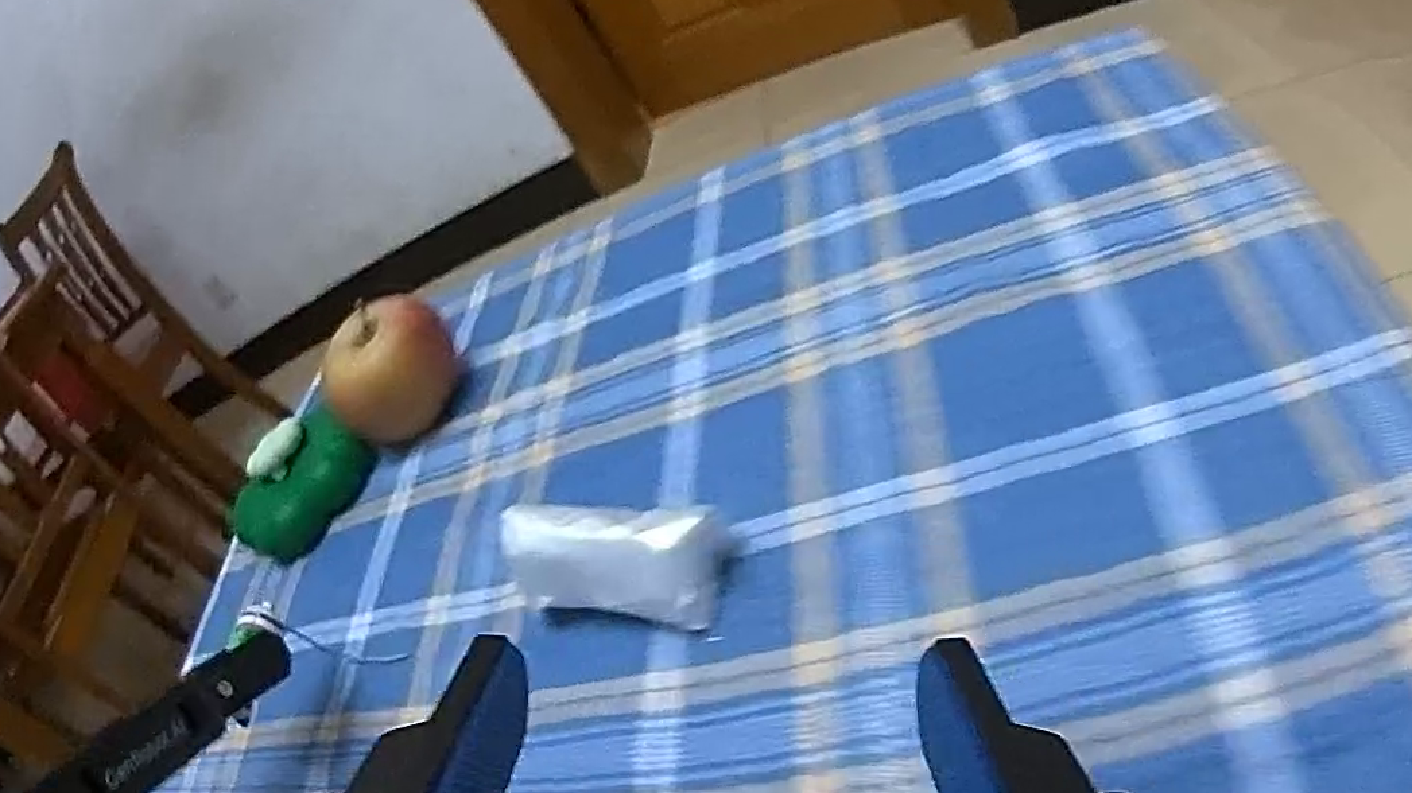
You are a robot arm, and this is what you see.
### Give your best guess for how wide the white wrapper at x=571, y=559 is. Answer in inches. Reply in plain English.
The span of the white wrapper at x=571, y=559 from edge to edge is 1.2 in.

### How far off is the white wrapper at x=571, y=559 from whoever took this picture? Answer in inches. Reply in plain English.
By my estimate, the white wrapper at x=571, y=559 is 9.5 in from the camera.

